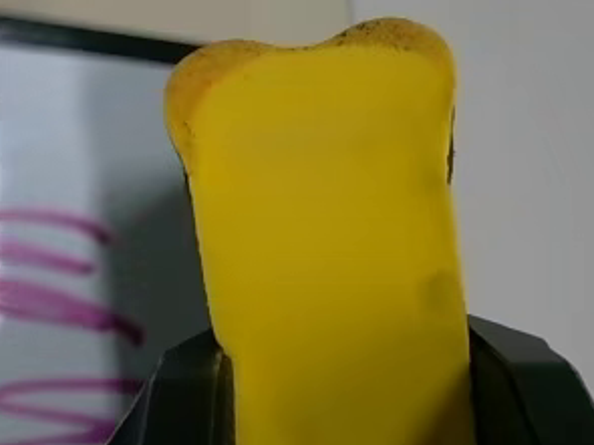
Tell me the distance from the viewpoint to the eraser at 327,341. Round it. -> 9 cm.
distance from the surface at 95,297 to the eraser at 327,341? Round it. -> 5 cm.
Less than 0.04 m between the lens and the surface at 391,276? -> No.
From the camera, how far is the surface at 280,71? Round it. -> 9 cm.
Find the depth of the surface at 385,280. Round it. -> 9 cm.
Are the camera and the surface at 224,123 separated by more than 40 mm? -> Yes.
